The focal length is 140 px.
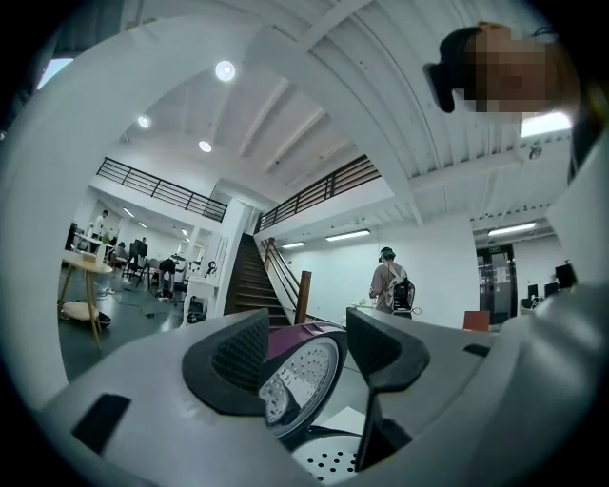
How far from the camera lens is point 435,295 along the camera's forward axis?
78.02 inches

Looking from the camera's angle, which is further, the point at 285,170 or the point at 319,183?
the point at 285,170

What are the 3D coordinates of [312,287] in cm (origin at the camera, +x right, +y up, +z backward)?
(12.5, -142.6, -431.5)

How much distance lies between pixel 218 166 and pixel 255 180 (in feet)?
6.163

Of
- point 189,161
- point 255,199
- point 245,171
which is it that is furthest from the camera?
point 255,199

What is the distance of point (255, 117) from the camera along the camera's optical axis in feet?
13.507

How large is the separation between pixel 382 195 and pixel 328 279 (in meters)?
2.700

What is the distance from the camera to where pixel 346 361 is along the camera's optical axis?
1.581 metres

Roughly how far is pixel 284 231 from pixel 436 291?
3.845m

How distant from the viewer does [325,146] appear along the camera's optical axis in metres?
5.326

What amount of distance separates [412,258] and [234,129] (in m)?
7.309

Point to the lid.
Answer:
[305,376]

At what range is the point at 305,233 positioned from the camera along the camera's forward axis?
14.457ft

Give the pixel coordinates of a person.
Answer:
[388,283]

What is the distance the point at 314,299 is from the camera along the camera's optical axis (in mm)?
4099

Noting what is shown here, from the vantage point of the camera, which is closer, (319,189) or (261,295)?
(261,295)

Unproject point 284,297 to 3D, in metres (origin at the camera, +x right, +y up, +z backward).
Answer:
(-0.589, -1.393, -3.431)

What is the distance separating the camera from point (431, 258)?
2.227 m

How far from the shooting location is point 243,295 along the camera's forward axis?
8.924 feet
